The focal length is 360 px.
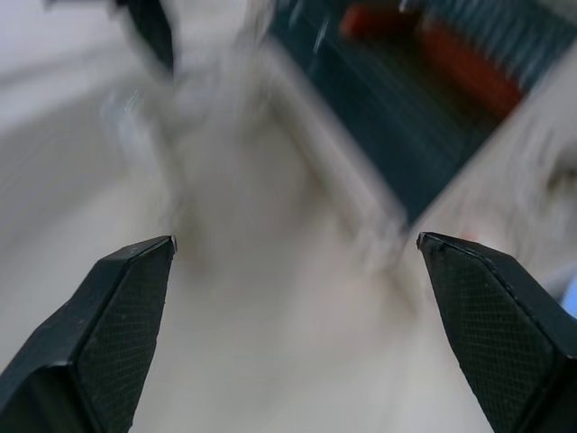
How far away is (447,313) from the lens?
8.7cm

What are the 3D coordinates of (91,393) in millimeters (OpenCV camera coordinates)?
(-32, 29, 58)

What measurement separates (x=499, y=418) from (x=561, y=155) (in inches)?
4.87

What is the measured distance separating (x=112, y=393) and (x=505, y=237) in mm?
180

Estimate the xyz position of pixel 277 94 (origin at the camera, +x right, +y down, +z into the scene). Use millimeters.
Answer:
(-6, -111, 325)

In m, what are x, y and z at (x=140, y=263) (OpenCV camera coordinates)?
(-0.032, 0.010, 0.078)

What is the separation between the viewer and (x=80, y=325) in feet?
0.20

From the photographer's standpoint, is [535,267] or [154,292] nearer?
[154,292]

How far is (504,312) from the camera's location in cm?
6.6

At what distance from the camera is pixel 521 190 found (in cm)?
16.2

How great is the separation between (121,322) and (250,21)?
313 millimetres

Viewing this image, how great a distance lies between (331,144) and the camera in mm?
265

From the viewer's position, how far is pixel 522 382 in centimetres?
6.1

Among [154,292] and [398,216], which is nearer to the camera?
[154,292]

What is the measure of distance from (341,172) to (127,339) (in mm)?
213

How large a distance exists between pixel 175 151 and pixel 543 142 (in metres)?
0.26

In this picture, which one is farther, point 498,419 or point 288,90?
point 288,90

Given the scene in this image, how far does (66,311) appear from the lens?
0.203 feet

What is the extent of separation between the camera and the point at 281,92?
0.31 metres

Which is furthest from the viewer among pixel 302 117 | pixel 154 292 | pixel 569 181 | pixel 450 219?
pixel 302 117

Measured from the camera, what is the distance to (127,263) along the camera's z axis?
74mm

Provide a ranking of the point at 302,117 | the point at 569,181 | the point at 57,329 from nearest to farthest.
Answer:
1. the point at 57,329
2. the point at 569,181
3. the point at 302,117
